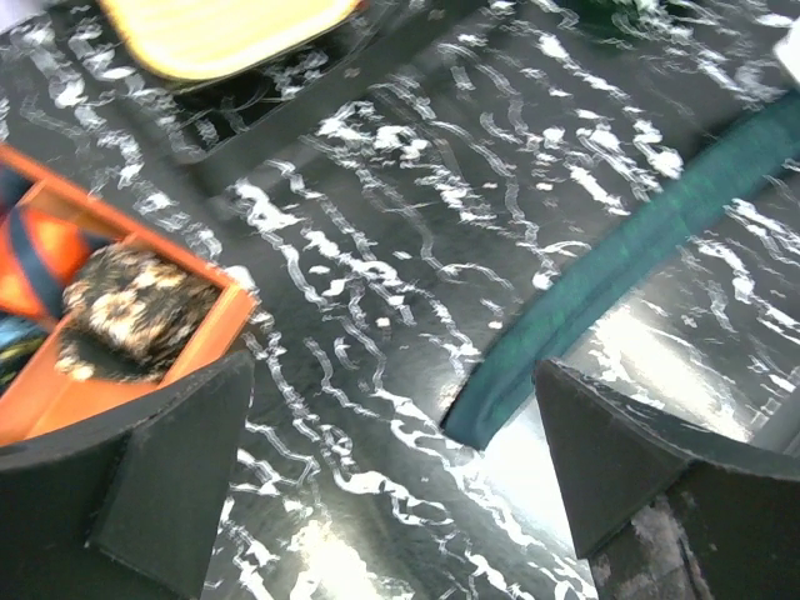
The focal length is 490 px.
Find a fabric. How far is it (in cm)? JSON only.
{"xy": [138, 306], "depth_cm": 31.4}
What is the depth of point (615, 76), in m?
0.468
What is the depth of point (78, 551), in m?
0.071
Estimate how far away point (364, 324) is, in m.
0.389
